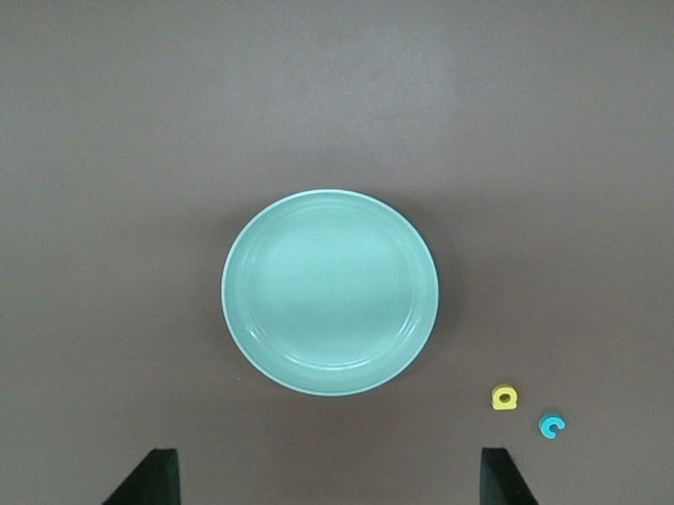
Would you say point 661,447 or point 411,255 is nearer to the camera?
point 411,255

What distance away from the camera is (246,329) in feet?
1.610

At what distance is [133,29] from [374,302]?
1.058 ft

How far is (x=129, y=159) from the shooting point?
47.8 cm

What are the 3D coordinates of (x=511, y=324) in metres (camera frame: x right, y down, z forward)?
(0.172, 0.071, 0.497)

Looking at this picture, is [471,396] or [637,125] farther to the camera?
[471,396]

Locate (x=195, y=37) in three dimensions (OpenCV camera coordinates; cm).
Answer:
(-12.1, -18.5, 45.3)

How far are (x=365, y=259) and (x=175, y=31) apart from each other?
0.850 feet

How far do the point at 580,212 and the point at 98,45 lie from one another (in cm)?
45.7

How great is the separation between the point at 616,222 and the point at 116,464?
56.5 cm

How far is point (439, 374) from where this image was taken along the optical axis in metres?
0.511

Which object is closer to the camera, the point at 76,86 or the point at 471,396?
the point at 76,86

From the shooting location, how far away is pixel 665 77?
0.442 meters

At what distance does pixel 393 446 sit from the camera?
53.2cm

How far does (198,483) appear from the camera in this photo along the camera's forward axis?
552mm

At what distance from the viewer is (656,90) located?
0.445 meters

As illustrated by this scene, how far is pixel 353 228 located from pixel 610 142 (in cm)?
24.8

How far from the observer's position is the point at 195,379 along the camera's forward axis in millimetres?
524

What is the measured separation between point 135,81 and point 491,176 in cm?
32.8

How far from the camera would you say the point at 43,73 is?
1.524 ft

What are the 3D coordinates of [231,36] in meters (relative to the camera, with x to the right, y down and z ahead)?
(-0.090, -0.186, 0.451)
